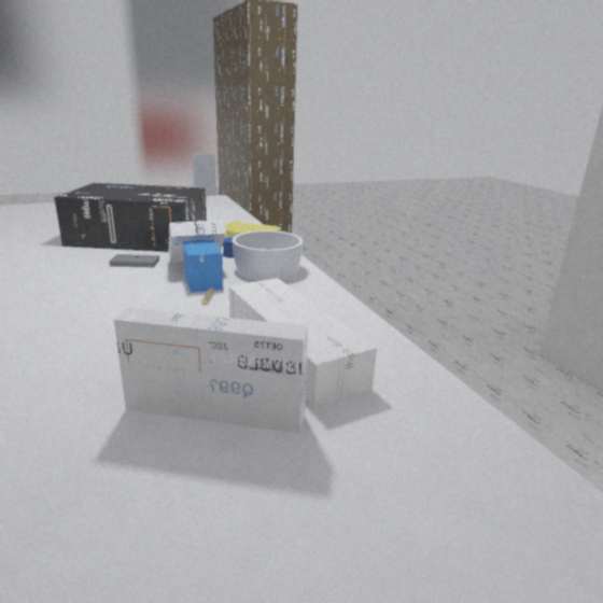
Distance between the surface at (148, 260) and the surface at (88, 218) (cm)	14
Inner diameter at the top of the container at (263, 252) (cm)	9
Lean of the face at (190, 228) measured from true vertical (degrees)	41
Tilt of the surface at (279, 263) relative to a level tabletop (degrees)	85
